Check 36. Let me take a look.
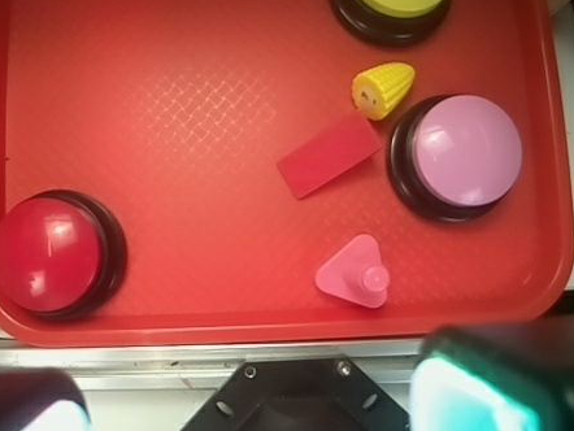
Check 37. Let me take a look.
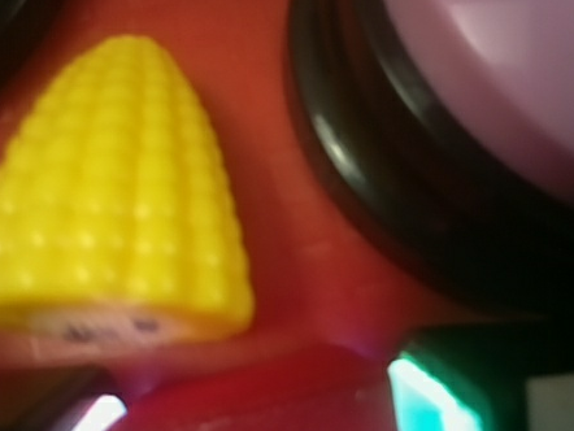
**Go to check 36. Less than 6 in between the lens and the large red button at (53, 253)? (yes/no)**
No

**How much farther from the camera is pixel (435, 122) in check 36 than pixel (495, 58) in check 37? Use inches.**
9.0

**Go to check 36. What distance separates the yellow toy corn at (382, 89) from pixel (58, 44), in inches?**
9.2

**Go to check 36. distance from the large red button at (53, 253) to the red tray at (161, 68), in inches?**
6.0

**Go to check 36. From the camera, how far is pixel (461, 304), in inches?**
11.8

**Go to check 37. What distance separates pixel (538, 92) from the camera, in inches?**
2.0

